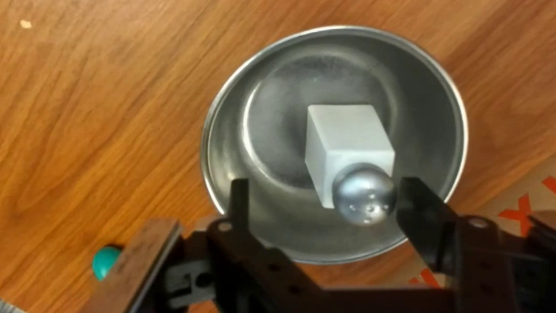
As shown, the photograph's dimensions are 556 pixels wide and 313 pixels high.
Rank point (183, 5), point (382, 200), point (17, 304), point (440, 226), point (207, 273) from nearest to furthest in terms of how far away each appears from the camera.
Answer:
point (207, 273), point (440, 226), point (382, 200), point (183, 5), point (17, 304)

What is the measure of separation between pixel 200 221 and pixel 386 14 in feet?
0.526

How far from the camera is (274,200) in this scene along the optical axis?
0.224 metres

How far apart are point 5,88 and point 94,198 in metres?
0.079

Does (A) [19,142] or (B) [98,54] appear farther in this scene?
(A) [19,142]

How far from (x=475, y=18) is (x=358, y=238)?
0.125 m

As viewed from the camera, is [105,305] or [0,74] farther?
[0,74]

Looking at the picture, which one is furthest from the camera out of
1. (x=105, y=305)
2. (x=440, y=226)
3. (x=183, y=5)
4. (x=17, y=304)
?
(x=17, y=304)

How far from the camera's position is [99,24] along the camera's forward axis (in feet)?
0.646

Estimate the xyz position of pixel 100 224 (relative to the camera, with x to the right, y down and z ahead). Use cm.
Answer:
(-11.5, 4.4, 24.9)

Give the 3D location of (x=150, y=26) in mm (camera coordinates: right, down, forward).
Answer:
(-65, -67, 198)

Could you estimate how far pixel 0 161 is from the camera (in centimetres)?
22.9

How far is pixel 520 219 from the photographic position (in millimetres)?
237

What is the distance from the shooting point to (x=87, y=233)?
0.251 meters

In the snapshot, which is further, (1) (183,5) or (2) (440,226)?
(1) (183,5)

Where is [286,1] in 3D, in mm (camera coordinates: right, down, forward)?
(4, -77, 195)

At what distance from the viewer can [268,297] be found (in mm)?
85

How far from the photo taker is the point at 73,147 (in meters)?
0.225

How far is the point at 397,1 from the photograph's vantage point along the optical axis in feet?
0.642

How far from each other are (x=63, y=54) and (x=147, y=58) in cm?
4.5

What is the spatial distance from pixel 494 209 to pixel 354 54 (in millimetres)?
133

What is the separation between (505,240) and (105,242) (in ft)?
0.747

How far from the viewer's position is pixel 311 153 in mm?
204
